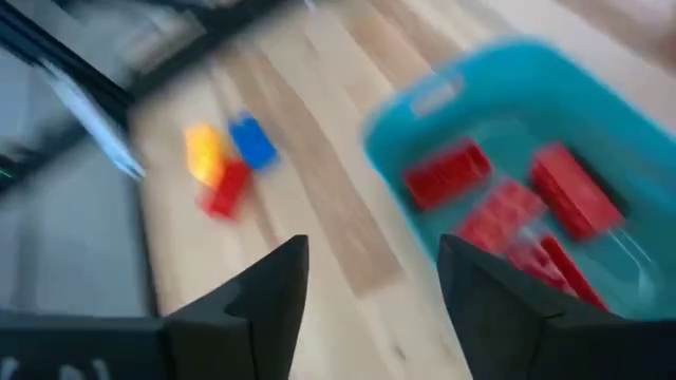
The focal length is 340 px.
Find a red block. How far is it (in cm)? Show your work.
Location: (439, 178)
Opposite edges: (411, 193), (485, 156)
Size in pixels = sqrt((485 - 411)^2 + (193 - 156)^2) = 83 px
Physical size ≈ 6.5 cm
Distance = focal length * physical size / size in pixels = 340 * 6.5 / 83 = 26.6 cm
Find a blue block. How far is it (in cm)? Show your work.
Location: (257, 149)
Opposite edges: (239, 149), (264, 133)
Size in pixels = sqrt((264 - 239)^2 + (149 - 133)^2) = 30 px
Physical size ≈ 3.3 cm
Distance = focal length * physical size / size in pixels = 340 * 3.3 / 30 = 37.4 cm
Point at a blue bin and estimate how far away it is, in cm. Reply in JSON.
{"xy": [512, 98], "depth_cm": 27.5}
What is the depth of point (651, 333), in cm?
4.0
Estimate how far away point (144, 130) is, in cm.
48.8
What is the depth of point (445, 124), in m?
0.284
